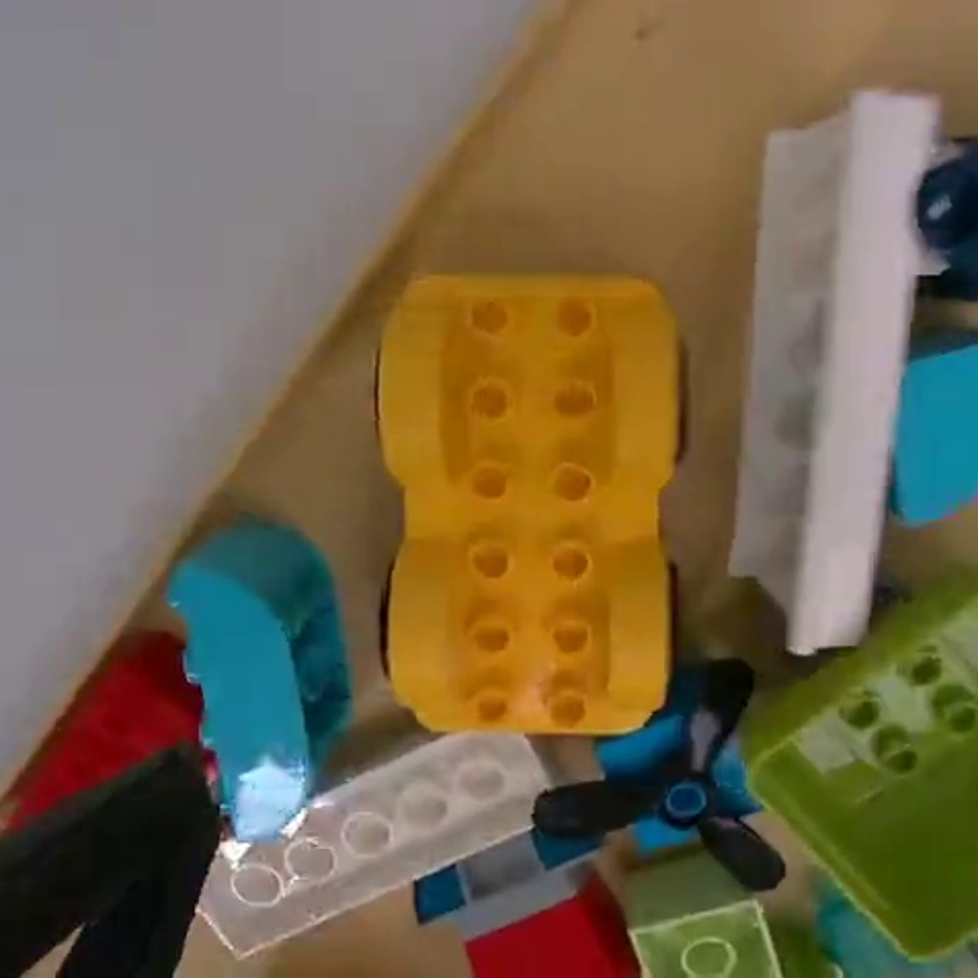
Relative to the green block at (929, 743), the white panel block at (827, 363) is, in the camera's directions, 3.5 centimeters left, 8.0 centimeters up and 4.1 centimeters back.
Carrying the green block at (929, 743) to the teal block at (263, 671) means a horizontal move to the left in the frame.
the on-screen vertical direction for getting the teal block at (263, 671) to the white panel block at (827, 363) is up
